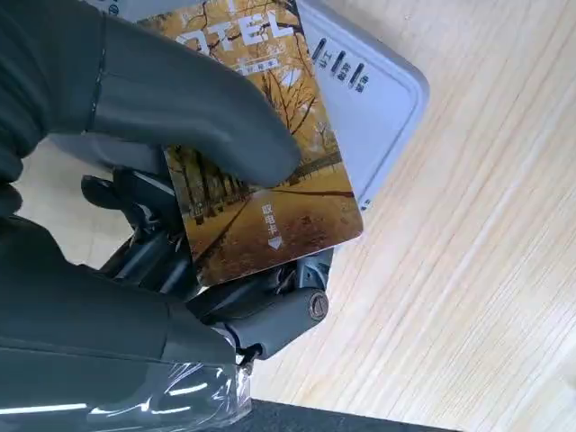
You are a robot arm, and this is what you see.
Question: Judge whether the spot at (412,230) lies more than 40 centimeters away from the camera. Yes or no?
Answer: no

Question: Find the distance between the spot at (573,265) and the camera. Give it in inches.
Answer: It's 8.8 inches away.

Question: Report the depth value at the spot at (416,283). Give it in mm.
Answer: Roughly 207 millimeters.

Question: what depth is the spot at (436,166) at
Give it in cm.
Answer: Close to 18.2 centimeters.

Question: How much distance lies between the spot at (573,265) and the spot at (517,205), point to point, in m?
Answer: 0.064 meters

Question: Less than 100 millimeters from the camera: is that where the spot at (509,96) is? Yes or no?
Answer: no

